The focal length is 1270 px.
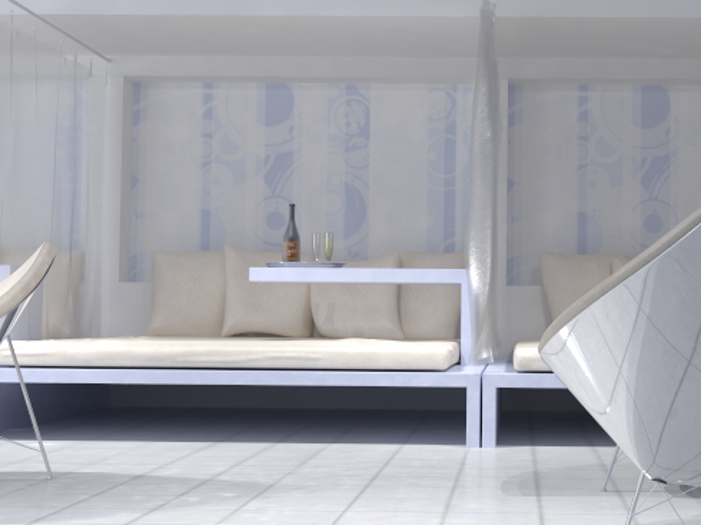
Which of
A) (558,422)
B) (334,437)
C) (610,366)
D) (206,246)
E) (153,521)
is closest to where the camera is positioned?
(610,366)

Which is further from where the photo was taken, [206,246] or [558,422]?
[206,246]

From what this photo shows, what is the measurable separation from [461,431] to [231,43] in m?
2.59

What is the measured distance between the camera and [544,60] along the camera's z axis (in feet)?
23.4

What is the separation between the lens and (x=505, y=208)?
7.13 meters

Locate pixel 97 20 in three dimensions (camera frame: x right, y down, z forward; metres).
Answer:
(-1.26, -1.22, 6.58)

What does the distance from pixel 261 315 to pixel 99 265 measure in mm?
981

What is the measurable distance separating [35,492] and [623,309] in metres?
2.21

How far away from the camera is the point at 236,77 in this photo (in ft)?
24.3

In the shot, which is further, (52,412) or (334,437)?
(52,412)

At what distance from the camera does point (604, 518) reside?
3.32 metres

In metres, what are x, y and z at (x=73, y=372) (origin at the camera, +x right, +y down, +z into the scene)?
(-1.12, 0.45, 5.33)

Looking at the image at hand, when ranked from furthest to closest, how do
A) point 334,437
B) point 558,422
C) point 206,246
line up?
point 206,246, point 558,422, point 334,437

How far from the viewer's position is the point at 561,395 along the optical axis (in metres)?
7.05

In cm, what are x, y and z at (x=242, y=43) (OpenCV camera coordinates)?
(-58, -119, 702)

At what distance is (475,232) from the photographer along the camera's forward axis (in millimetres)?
5246

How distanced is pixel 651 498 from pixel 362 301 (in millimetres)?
3455

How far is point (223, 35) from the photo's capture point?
6820 mm

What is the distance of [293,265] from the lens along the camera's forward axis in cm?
614

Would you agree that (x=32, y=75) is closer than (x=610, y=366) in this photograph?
No

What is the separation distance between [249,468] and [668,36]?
3.43 m

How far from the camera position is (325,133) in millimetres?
7488

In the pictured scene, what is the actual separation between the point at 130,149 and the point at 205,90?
1.81 ft
